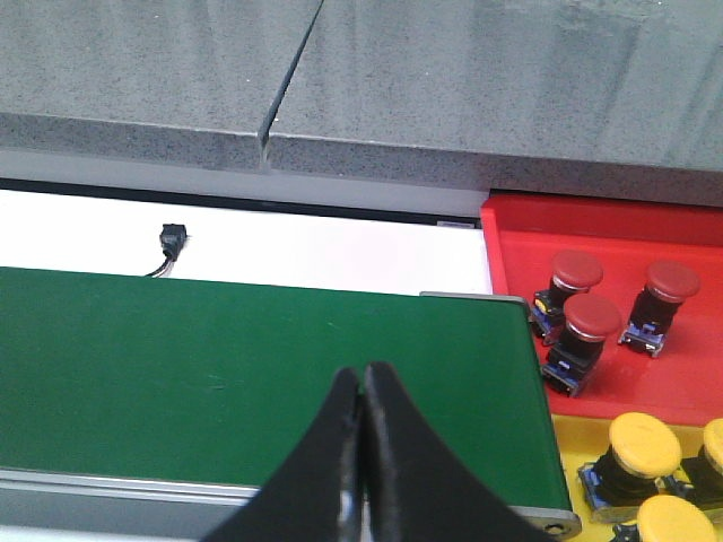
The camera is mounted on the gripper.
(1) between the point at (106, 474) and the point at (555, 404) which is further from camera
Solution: The point at (555, 404)
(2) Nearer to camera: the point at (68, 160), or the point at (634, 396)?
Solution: The point at (634, 396)
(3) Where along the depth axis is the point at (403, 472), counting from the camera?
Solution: 0.076 m
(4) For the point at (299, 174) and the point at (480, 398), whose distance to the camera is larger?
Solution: The point at (299, 174)
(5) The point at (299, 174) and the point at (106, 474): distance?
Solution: 0.327 m
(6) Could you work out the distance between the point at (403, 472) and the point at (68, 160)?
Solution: 0.587 m
